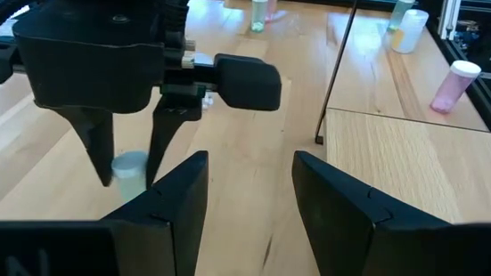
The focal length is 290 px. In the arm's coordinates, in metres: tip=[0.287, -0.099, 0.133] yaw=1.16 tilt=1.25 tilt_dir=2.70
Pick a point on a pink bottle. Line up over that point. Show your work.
Pink bottle: at (465, 70)
Spot straight below the gripper: below the image
Offset right in the image ≈ 0.266 m
Offset up in the image ≈ 0.210 m
Image right, in the arm's axes = (cos(yaw), sin(yaw)) = (cos(1.16), sin(1.16)) = (0.399, 0.917)
Image up, in the arm's axes = (-sin(yaw), cos(yaw)) = (-0.917, 0.399)
Move = offset right × image right + offset up × image up = 0.266 × (0.399, 0.917) + 0.210 × (-0.917, 0.399) = (-0.086, 0.328) m
Target = tip + move = (0.287, -0.099) + (-0.086, 0.328) = (0.201, 0.229) m
Distance to move = √((-0.086)² + 0.328²) = 0.339 m
Already lined up (within 0.02 m)? 0.339 ≥ 0.02, so no
